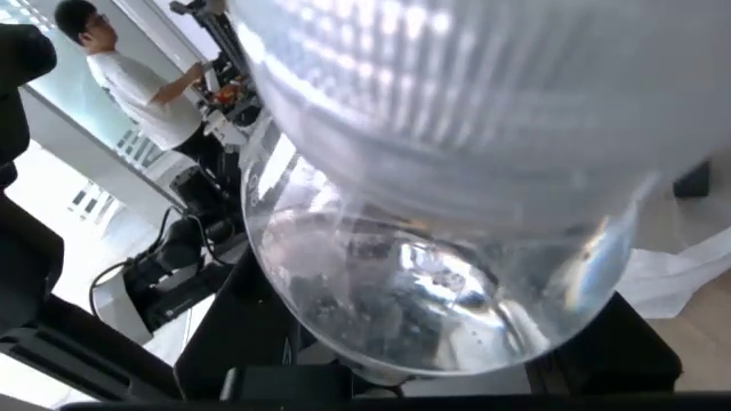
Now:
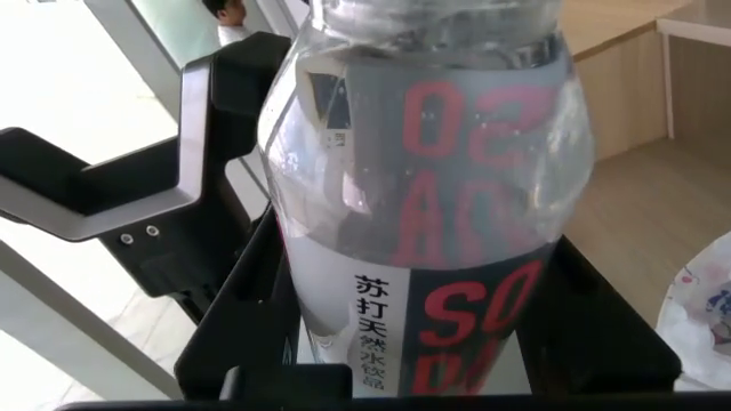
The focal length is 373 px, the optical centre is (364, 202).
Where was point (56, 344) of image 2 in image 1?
out of view
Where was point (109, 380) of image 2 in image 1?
out of view
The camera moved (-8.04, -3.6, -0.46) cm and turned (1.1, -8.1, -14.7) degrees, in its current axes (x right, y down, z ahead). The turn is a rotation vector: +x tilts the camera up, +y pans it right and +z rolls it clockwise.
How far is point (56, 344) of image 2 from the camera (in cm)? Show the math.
Match in image 1: out of view, so can't triangulate
Depth ≈ 120.7 cm
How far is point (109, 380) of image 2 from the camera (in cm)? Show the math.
Match in image 1: out of view, so can't triangulate
Depth ≈ 134.2 cm
